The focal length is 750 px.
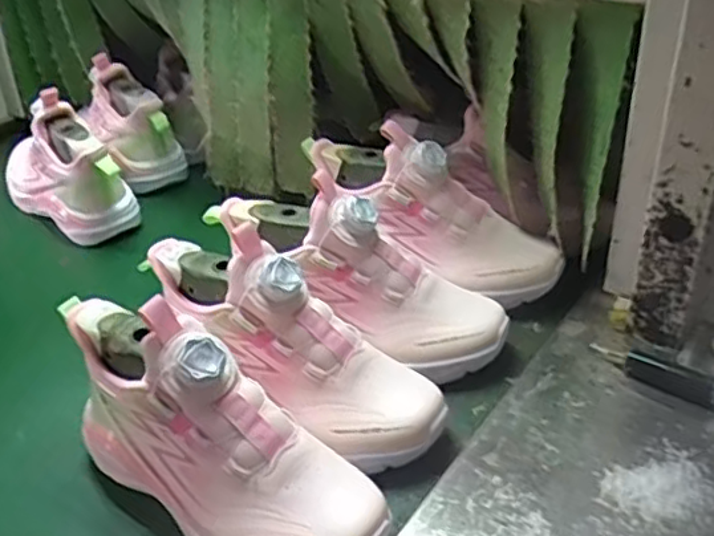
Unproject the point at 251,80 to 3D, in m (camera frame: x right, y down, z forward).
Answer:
(-0.098, -0.174, 0.696)

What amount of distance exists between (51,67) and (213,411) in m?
0.64

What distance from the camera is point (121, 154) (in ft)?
2.62

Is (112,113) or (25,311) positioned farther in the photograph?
(112,113)

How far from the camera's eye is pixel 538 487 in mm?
442

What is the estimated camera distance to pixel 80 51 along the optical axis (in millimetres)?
846

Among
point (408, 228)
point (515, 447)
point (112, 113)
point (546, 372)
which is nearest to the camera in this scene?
point (515, 447)

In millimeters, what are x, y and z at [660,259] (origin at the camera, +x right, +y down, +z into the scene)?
(207, -6, 511)

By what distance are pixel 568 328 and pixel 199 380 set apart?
283 millimetres

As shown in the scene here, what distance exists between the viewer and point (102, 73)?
815mm

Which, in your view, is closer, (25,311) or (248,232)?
(248,232)

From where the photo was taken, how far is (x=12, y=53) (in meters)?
0.91

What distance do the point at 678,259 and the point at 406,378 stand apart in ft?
0.65

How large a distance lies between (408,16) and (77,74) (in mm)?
462

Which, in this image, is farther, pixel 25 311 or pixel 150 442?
pixel 25 311

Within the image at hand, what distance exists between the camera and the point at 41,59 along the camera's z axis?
0.90m

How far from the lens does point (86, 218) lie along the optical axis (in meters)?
0.73

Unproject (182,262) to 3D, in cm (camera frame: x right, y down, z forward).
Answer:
(-12.3, -0.4, 53.0)

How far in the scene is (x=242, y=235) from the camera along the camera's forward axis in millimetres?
504

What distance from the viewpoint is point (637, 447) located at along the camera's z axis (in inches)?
18.20

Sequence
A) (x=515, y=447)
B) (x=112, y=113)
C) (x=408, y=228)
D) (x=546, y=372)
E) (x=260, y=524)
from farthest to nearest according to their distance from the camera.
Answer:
1. (x=112, y=113)
2. (x=408, y=228)
3. (x=546, y=372)
4. (x=515, y=447)
5. (x=260, y=524)

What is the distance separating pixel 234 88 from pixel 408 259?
0.877ft

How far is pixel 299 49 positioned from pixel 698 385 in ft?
1.38
